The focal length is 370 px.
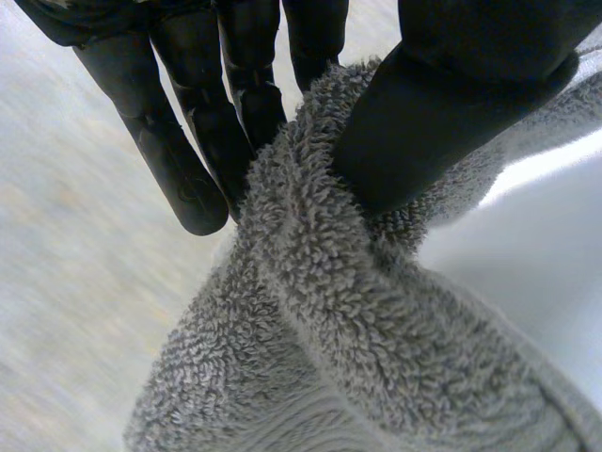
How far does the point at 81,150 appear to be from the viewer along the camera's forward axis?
20.45 inches

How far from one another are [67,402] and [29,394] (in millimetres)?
46

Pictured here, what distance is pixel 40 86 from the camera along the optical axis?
51.0cm

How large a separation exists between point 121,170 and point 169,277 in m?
0.17

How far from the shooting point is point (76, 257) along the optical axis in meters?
0.51

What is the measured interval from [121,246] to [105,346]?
139 millimetres

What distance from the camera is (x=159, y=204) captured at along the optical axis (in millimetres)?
547

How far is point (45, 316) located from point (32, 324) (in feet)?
0.06

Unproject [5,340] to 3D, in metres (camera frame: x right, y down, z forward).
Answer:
(-0.382, 0.143, 0.471)

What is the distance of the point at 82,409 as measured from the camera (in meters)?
0.49

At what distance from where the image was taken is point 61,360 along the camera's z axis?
0.49m

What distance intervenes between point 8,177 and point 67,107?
122mm

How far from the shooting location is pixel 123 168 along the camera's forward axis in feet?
1.76

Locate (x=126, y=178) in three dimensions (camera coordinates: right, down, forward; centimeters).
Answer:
(-25.5, -7.4, 53.5)

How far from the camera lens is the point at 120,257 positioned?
1.716 feet

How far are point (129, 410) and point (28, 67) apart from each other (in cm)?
49.5

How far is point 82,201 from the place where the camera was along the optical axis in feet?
1.69

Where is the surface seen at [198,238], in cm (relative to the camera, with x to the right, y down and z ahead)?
(-15.7, 1.4, 55.9)
